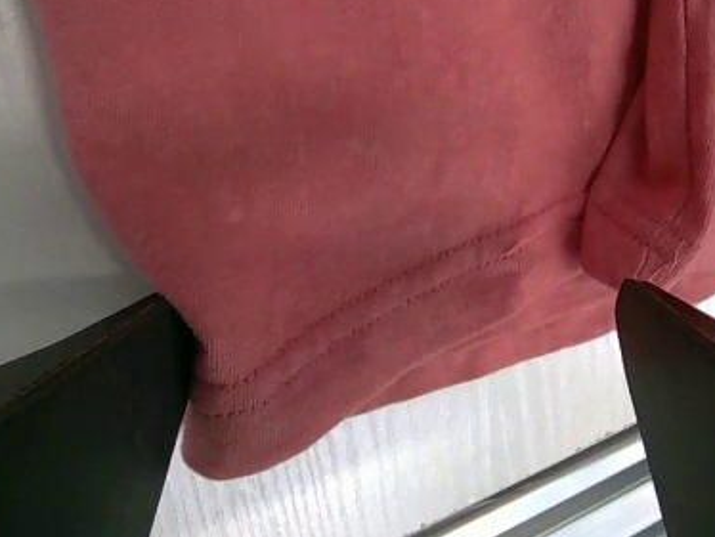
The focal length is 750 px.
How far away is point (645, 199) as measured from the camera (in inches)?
6.66

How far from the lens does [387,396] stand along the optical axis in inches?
7.13

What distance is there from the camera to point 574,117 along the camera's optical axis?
0.172 metres

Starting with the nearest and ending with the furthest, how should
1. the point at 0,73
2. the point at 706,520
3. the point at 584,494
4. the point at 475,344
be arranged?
the point at 706,520
the point at 0,73
the point at 475,344
the point at 584,494

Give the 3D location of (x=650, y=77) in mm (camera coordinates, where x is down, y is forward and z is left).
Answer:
(-43, 164, -66)

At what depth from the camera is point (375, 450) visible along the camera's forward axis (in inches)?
7.46

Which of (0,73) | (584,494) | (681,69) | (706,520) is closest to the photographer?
(706,520)

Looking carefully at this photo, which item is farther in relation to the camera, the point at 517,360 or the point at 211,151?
the point at 517,360

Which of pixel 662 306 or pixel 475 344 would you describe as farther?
pixel 475 344

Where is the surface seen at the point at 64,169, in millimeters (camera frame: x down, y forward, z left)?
(-18, 136, 53)

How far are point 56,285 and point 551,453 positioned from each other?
144mm

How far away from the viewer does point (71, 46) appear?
0.419ft

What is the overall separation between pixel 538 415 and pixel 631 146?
8.0 centimetres

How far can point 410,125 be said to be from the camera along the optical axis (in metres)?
0.158

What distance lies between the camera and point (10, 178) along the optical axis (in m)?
0.134

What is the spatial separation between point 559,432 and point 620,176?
0.080m

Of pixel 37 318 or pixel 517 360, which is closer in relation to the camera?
pixel 37 318

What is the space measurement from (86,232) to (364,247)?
55 millimetres

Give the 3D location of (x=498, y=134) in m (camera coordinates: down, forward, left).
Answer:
(-0.030, 0.167, -0.031)

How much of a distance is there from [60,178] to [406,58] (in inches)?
2.78

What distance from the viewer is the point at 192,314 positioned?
146mm

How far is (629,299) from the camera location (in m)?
0.140

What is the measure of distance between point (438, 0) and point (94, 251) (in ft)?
0.276
